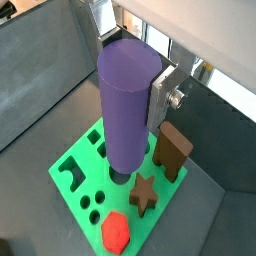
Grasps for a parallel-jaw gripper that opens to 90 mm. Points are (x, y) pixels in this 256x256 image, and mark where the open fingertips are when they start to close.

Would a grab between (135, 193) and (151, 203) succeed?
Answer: No

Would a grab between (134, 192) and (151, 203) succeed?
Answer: No

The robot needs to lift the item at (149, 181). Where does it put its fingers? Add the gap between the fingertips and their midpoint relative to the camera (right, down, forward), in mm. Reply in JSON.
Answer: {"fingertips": [[126, 188], [160, 207]], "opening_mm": 73, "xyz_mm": [36, 107, 315]}

